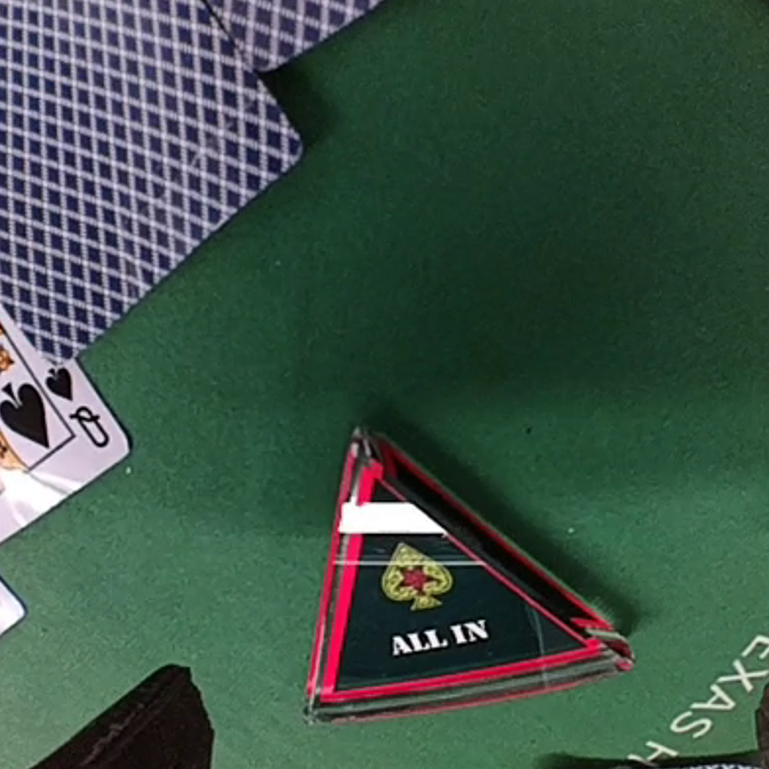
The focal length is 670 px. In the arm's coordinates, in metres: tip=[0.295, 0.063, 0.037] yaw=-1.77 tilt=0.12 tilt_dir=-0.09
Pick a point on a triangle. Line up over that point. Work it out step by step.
Triangle: at (440, 618)
Where the gripper would land: (485, 614)
Offset right in the image: about -0.008 m
Offset up in the image: about -0.002 m
Image right, in the arm's axes = (cos(yaw), sin(yaw)) = (cos(-1.77), sin(-1.77)) = (-0.198, -0.980)
Image up, in the arm's axes = (-sin(yaw), cos(yaw)) = (0.980, -0.198)
Move = offset right * image right + offset up * image up = -0.008 * (-0.198, -0.980) + (-0.002) * (0.980, -0.198) = (0.000, 0.008) m
Target = tip + move = (0.295, 0.063) + (0.000, 0.008) = (0.295, 0.071) m
Length of the move = sqrt(0.000^2 + 0.008^2) = 0.008 m
Lined up to begin with (within 0.02 m)? 0.008 < 0.02, so yes
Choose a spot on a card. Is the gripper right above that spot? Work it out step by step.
Card: at (4, 432)
Where the gripper would land: (485, 614)
Offset right in the image: about -0.093 m
Offset up in the image: about 0.035 m
Image right, in the arm's axes = (cos(yaw), sin(yaw)) = (cos(-1.77), sin(-1.77)) = (-0.198, -0.980)
Image up, in the arm's axes = (-sin(yaw), cos(yaw)) = (0.980, -0.198)
Move = offset right * image right + offset up * image up = -0.093 * (-0.198, -0.980) + 0.035 * (0.980, -0.198) = (0.053, 0.084) m
Target = tip + move = (0.295, 0.063) + (0.053, 0.084) = (0.348, 0.147) m
Length of the move = sqrt(0.053^2 + 0.084^2) = 0.099 m
Lined up (within 0.02 m)? 0.099 >= 0.02, so no
